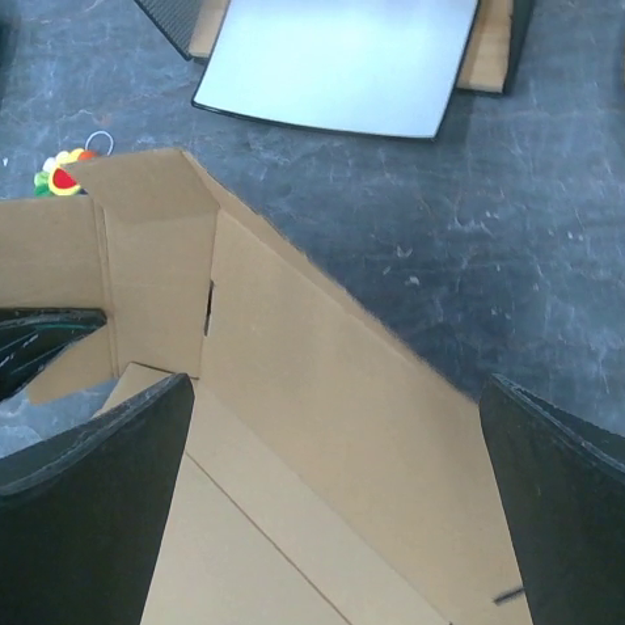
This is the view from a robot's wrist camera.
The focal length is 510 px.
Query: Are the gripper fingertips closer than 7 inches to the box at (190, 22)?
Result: no
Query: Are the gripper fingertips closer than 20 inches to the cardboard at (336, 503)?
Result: yes
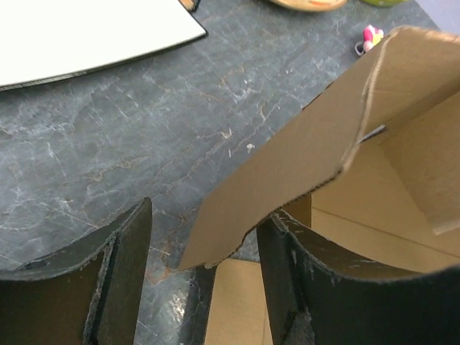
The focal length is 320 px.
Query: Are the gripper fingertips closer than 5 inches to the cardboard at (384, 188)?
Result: no
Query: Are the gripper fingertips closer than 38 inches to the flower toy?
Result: yes
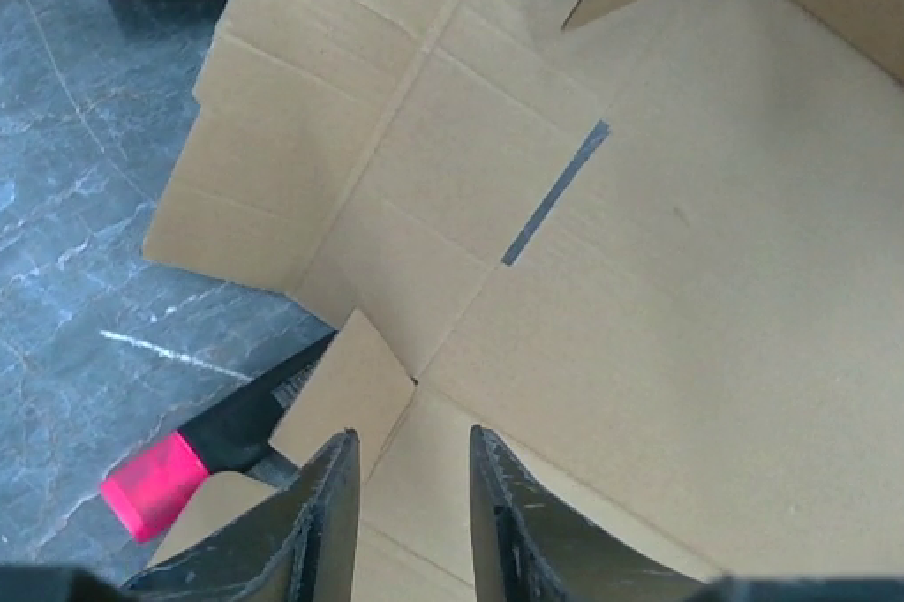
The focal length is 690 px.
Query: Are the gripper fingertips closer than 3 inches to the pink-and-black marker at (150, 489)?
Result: no
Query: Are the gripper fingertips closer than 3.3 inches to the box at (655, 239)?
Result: no
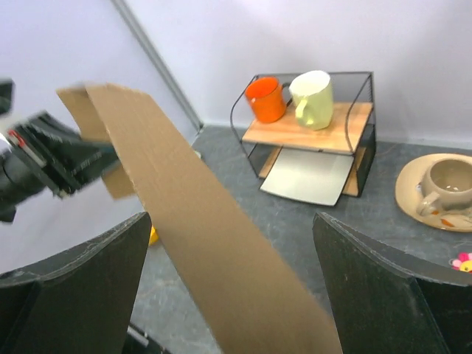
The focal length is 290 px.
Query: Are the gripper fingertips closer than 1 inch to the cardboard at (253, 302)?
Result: no
